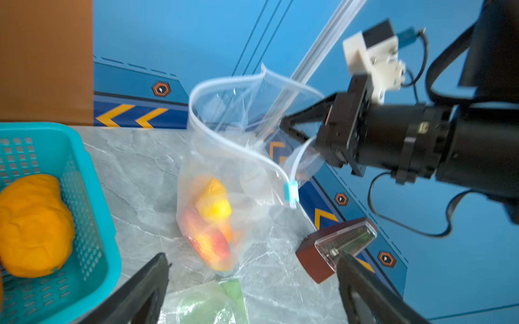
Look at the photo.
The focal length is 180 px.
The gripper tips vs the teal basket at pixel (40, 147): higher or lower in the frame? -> In the frame, the gripper tips appear lower than the teal basket at pixel (40, 147).
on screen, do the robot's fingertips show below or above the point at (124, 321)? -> The robot's fingertips appear above the point at (124, 321) in the shot.
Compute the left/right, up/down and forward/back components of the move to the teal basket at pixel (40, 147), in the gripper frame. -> Move the gripper 33.1 centimetres to the left, 2.5 centimetres down and 19.7 centimetres forward.
